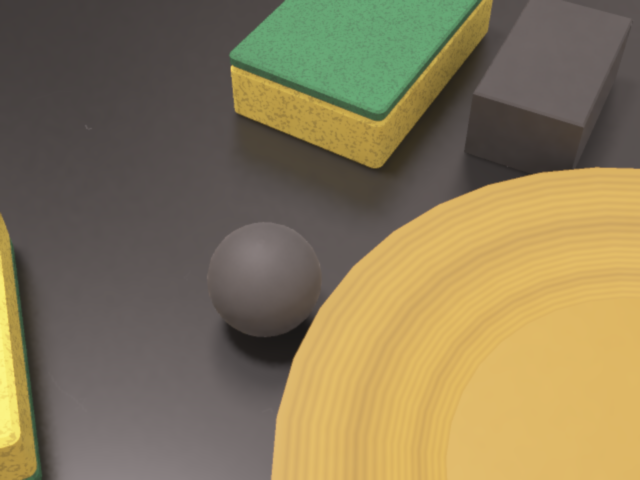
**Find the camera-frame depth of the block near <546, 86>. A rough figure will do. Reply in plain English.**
I'd say 369 mm.

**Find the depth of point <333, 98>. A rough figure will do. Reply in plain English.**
I'd say 368 mm.

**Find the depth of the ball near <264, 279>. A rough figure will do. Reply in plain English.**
I'd say 302 mm.

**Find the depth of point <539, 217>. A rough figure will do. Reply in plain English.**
I'd say 349 mm.

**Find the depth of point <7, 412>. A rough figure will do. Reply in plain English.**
I'd say 275 mm.

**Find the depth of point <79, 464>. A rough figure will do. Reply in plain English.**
I'd say 298 mm.

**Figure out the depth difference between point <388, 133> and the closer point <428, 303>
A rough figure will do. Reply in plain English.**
About 50 mm.

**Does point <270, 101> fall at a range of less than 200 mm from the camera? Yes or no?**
no

